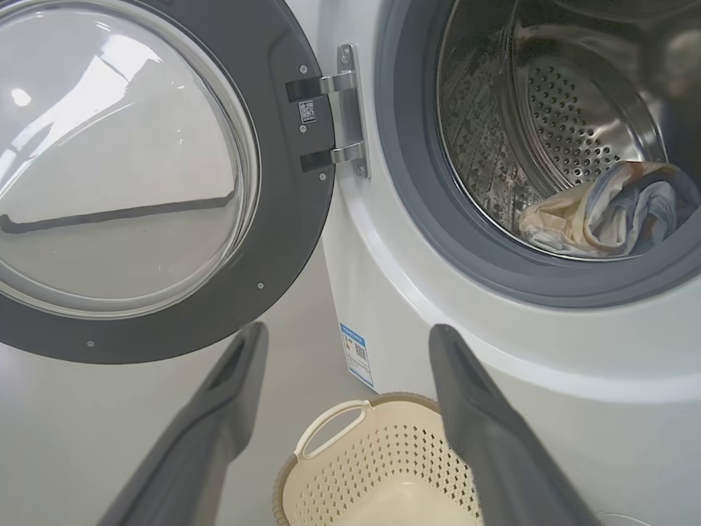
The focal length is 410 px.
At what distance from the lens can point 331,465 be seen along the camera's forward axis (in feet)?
1.620

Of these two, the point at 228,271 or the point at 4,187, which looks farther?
the point at 228,271

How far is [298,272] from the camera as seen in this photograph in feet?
1.698

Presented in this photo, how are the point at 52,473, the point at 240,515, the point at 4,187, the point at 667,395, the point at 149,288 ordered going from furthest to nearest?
the point at 52,473 → the point at 240,515 → the point at 149,288 → the point at 4,187 → the point at 667,395

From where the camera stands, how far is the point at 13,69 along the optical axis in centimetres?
32.8

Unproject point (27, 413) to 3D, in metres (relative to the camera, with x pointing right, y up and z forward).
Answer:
(-0.634, -0.293, 0.739)

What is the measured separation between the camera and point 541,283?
1.227 ft

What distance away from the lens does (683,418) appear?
0.294 meters

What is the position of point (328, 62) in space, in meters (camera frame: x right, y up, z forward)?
(-0.027, 0.219, 0.469)

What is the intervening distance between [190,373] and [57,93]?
2.059ft

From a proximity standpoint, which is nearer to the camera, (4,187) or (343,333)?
(4,187)

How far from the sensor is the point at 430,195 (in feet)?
1.545

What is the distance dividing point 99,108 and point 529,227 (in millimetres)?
438

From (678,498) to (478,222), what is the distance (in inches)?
12.48

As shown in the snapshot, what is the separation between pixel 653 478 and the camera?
0.330 meters

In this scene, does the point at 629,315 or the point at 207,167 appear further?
the point at 207,167

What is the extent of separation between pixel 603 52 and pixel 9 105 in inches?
27.40

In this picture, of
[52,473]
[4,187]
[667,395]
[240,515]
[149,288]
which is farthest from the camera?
[52,473]

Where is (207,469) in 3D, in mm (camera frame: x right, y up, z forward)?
(-24, -35, 65)

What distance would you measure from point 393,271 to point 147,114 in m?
0.314

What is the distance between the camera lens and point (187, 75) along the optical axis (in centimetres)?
37.4

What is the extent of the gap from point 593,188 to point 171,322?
49.0 cm

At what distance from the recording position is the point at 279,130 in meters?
0.444
